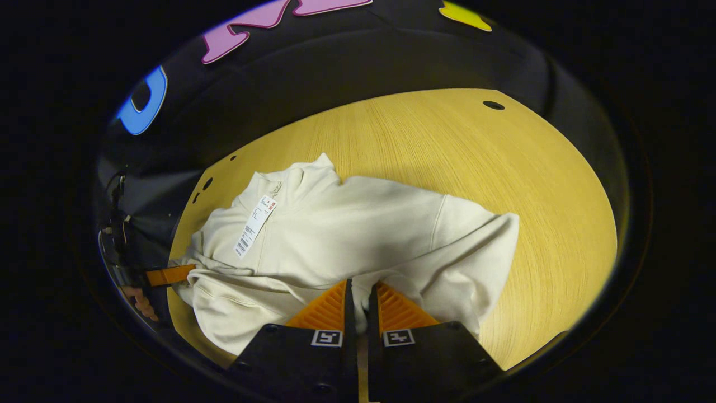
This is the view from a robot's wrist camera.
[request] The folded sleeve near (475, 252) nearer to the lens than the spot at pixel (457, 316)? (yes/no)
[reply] no
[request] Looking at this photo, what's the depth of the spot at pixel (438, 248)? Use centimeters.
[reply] I'd estimate 15.3 centimeters.
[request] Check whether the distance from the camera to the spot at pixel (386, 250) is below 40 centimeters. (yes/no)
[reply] yes
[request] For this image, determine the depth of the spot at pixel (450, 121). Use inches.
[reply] Looks like 10.8 inches.
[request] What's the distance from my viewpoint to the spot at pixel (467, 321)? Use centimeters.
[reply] About 9.5 centimeters from the camera.
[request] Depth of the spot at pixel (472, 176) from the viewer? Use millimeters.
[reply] The depth is 200 millimeters.
